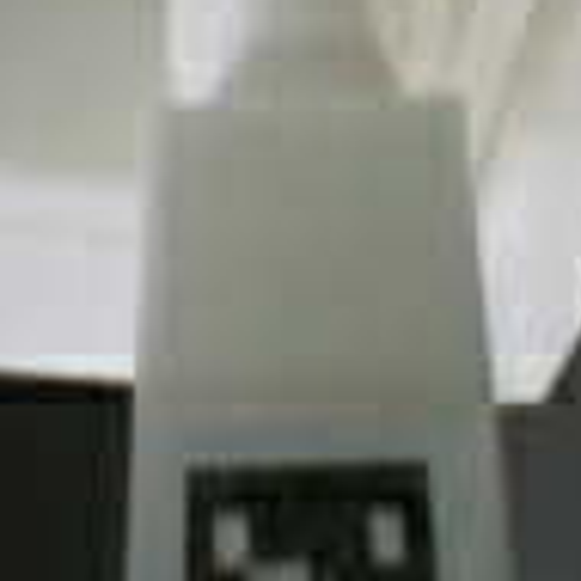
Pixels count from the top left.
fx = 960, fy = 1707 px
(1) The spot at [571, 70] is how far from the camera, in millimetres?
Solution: About 119 millimetres.
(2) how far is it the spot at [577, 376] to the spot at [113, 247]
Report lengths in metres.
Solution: About 0.113 metres.
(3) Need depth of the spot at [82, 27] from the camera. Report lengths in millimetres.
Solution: About 126 millimetres.
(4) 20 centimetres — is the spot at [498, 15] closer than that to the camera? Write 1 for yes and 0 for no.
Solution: 1
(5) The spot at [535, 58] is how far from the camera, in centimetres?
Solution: About 11.8 centimetres.
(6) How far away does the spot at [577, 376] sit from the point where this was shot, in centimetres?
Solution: About 20.1 centimetres.
